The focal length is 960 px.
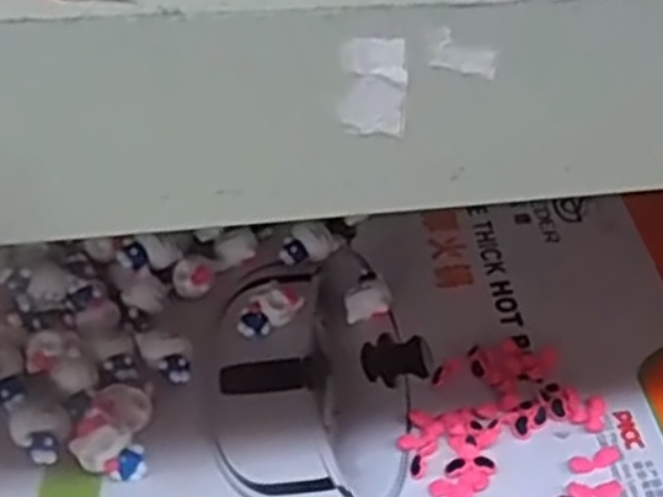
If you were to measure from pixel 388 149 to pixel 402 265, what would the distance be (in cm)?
31.5

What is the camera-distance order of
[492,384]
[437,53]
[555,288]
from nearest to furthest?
[437,53] < [492,384] < [555,288]

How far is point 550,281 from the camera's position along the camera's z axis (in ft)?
1.802

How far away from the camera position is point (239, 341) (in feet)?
1.709

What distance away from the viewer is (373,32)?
23.0 cm

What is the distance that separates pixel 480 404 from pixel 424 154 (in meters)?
0.251

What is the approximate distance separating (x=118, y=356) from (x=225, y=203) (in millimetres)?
261

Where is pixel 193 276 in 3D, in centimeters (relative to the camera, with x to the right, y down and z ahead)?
(-7.3, 1.5, 54.1)

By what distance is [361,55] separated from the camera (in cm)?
23.3

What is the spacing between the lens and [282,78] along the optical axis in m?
0.236

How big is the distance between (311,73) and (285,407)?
0.921 feet

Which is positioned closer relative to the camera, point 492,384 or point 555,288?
point 492,384

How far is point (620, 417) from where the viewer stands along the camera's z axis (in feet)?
1.524

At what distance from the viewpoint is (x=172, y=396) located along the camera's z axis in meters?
0.488

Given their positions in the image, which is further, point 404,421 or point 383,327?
point 383,327

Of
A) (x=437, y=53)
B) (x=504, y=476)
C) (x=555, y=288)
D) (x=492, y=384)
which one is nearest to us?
(x=437, y=53)

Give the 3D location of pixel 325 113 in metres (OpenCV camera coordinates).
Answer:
(-0.001, -0.034, 0.243)

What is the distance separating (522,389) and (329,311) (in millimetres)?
122

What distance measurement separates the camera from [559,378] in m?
0.486

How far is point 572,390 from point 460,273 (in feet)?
0.364

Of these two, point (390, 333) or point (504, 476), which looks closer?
point (504, 476)

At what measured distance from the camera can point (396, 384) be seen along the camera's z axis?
494 millimetres

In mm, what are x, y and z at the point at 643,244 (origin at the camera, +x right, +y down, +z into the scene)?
(192, -3, 568)
